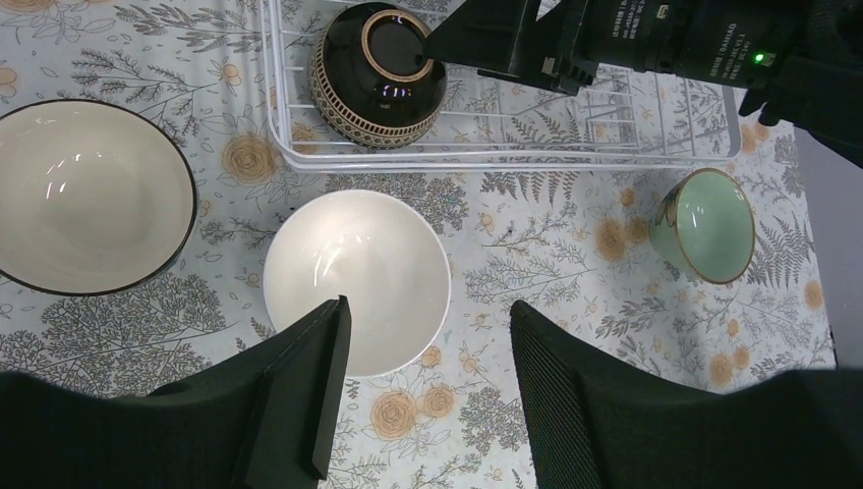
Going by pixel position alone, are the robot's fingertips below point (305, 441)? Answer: Nope.
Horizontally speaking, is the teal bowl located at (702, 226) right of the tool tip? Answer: Yep.
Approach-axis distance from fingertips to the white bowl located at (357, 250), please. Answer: 12.7 cm.
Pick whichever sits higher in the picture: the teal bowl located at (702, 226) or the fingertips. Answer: The teal bowl located at (702, 226).
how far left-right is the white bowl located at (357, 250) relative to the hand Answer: Left 5.4 cm.
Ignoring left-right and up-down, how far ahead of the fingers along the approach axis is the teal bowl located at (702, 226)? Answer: 24.7 cm.
